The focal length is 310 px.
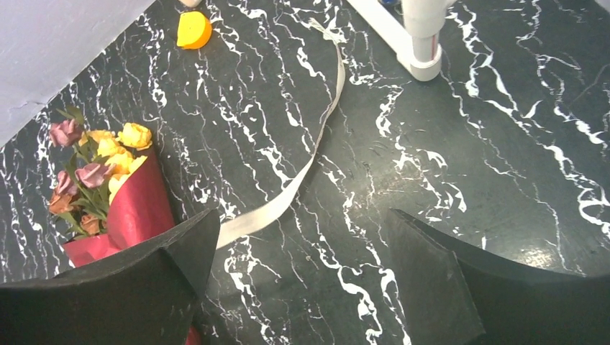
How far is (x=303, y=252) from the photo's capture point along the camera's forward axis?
409 millimetres

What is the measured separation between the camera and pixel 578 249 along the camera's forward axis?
0.992ft

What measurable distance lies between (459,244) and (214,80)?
479mm

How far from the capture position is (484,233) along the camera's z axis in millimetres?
334

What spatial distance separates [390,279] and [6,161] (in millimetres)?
853

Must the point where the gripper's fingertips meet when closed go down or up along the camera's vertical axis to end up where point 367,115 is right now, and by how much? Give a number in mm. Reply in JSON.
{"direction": "up", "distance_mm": 94}

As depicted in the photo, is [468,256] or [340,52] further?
[340,52]

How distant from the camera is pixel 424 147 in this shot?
36.7cm

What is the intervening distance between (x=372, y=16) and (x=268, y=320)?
41.7cm

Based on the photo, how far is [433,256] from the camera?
0.093 m

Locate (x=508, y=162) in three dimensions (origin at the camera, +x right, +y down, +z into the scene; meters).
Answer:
(0.219, -0.015, 0.333)

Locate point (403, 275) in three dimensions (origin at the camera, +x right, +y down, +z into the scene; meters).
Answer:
(0.039, 0.040, 0.123)

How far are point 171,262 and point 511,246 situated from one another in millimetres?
346

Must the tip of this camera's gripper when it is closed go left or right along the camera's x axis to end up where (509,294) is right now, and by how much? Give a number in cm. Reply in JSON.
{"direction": "right", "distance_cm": 4.6}

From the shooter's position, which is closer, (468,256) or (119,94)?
(468,256)

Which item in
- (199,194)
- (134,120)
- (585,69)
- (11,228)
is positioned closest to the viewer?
(585,69)

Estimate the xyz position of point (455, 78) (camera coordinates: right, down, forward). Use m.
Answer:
(0.175, -0.113, 0.362)

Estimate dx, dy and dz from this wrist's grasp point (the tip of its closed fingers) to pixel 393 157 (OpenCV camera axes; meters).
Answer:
(0.115, -0.040, 0.229)

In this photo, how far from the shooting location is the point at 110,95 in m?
0.587

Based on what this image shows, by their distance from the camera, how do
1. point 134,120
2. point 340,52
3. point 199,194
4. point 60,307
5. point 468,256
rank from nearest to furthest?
point 60,307, point 468,256, point 340,52, point 199,194, point 134,120

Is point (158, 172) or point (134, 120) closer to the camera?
point (158, 172)

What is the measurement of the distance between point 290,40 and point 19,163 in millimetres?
665

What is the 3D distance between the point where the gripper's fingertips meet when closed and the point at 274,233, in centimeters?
28.7

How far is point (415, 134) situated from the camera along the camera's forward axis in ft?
1.222

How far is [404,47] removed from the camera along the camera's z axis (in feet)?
1.177

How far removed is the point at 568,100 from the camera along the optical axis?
0.319 metres

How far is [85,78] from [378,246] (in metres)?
0.651
